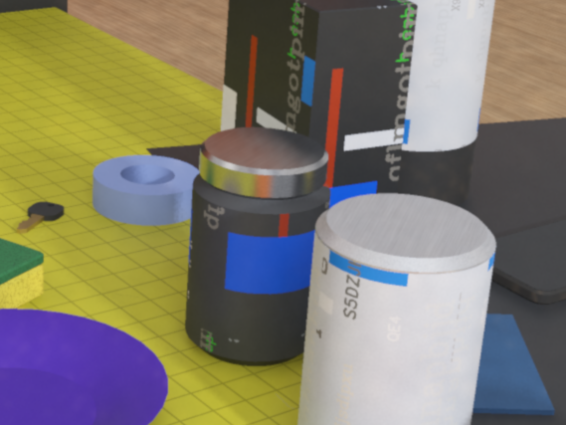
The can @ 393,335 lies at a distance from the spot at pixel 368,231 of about 1.7 in.
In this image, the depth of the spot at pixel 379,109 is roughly 31.6 in.
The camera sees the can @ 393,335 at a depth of 22.7 in.
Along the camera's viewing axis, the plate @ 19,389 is 26.1 in out.
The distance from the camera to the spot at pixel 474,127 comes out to 35.7 in.
